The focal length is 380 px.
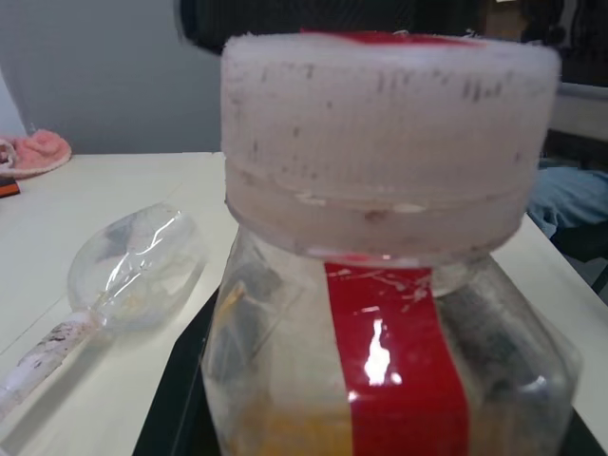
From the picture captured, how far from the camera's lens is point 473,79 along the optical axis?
0.257 feet

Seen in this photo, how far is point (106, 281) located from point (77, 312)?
24 millimetres

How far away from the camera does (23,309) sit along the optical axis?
301mm

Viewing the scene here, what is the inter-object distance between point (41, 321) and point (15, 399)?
0.121m

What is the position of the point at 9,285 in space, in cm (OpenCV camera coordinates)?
(-27.0, 5.3, 33.4)

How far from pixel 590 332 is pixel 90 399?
313 mm

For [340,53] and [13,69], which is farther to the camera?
[13,69]

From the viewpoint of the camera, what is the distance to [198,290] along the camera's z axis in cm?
30.5

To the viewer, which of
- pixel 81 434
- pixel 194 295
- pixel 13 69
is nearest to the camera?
pixel 81 434

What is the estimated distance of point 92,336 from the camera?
266mm

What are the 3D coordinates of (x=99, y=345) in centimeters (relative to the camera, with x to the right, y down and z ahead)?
(-14.5, 8.2, 25.8)

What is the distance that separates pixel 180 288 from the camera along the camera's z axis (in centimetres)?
29.1

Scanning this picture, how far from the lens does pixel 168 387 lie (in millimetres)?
63

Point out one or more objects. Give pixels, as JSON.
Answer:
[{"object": "red vertical label strip", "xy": [406, 366]}]

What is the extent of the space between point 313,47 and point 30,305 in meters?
0.341

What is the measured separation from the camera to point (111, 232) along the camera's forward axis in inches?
10.53

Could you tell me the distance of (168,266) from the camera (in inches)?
11.13

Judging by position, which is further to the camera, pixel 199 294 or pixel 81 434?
pixel 199 294
